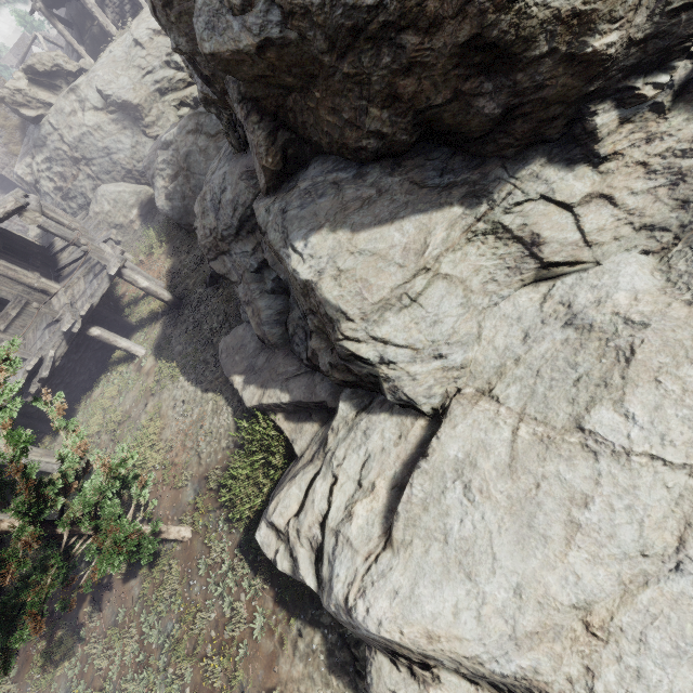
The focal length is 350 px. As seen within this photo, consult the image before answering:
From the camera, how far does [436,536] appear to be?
362 centimetres

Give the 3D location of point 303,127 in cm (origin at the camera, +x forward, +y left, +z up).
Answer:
(507, 63, 321)

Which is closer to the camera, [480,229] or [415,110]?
[415,110]

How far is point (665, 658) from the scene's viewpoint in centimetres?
283

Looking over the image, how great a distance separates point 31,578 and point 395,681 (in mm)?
5848

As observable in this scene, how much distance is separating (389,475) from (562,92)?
15.2ft

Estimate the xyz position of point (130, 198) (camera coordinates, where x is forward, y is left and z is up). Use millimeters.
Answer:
(19000, 11845, 8105)

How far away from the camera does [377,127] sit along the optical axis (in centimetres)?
432

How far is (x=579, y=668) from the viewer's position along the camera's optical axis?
3.01 meters

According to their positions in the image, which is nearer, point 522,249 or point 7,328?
point 522,249

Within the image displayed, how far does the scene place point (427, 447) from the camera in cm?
406

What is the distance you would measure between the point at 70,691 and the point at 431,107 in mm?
12955

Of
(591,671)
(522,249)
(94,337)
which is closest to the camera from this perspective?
(591,671)

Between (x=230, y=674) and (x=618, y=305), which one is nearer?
(x=618, y=305)

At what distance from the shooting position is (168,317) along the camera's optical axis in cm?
1287

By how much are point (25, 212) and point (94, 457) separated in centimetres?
1023

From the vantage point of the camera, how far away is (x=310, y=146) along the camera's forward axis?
5363mm

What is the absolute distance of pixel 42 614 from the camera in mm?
4547

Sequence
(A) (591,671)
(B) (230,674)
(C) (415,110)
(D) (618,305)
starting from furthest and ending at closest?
(B) (230,674) > (C) (415,110) > (D) (618,305) > (A) (591,671)

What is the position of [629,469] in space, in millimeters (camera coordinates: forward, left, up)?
(3193, -2610, -1133)

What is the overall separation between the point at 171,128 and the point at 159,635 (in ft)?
55.4

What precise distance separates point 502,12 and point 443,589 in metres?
5.24

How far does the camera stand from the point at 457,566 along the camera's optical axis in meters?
3.46
